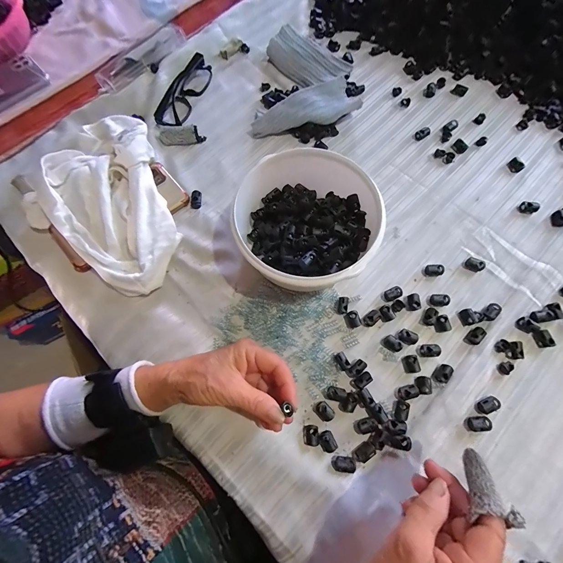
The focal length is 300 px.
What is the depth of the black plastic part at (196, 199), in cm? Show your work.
Opposite edges: (196, 189), (195, 209)
Actual span ≈ 2.7 cm
Span in the image = √((196 - 195)² + (209 - 189)²) = 20 px
Distance from the camera = focal length × actual span / span in the image = 300 × 2.7 / 20 = 40.5 cm
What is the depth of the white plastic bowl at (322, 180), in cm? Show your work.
Opposite edges: (230, 220), (386, 220)
Actual span ≈ 18.4 cm
Span in the image = 386 - 230 = 156 px
Distance from the camera = focal length × actual span / span in the image = 300 × 18.4 / 156 = 35.4 cm
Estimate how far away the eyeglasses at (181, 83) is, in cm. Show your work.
Opposite edges: (202, 54), (158, 124)
Actual span ≈ 12.8 cm
Span in the image = √((202 - 158)² + (124 - 54)²) = 83 px
Distance from the camera = focal length × actual span / span in the image = 300 × 12.8 / 83 = 46.3 cm
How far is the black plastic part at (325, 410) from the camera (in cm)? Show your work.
Opposite edges: (316, 402), (331, 420)
Actual span ≈ 2.5 cm
Span in the image = √((331 - 316)² + (420 - 402)²) = 23 px
Distance from the camera = focal length × actual span / span in the image = 300 × 2.5 / 23 = 32.6 cm
